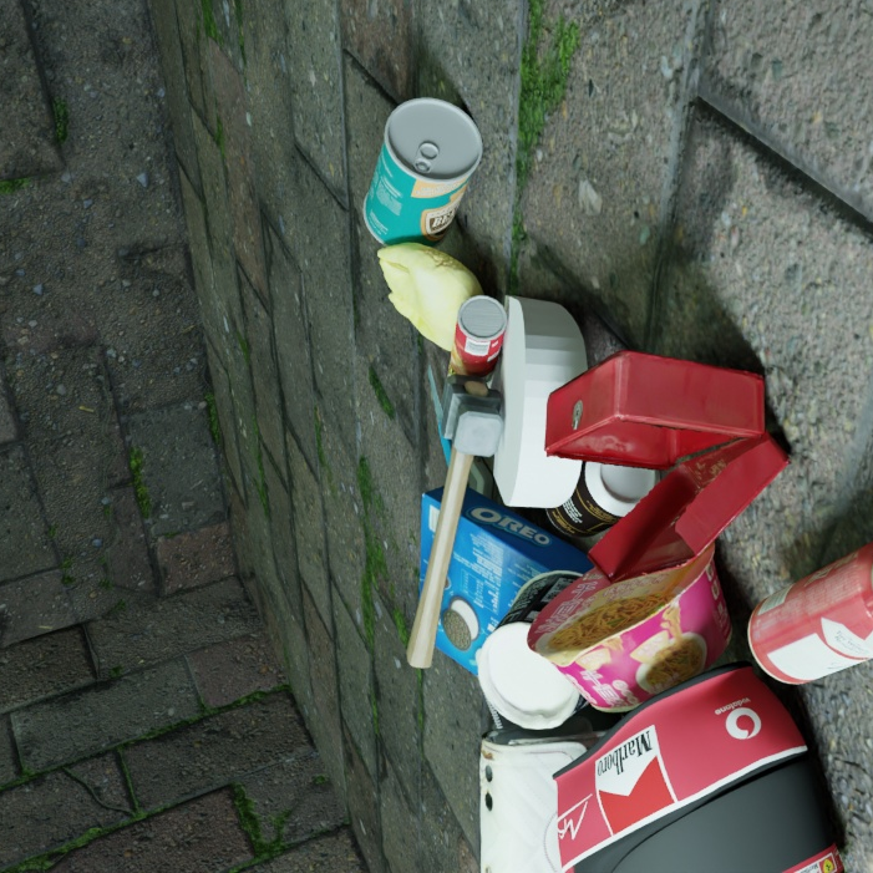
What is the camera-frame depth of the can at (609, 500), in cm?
104.9
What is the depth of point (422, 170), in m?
1.16
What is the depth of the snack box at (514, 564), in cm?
126.6
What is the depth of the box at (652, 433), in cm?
86.9
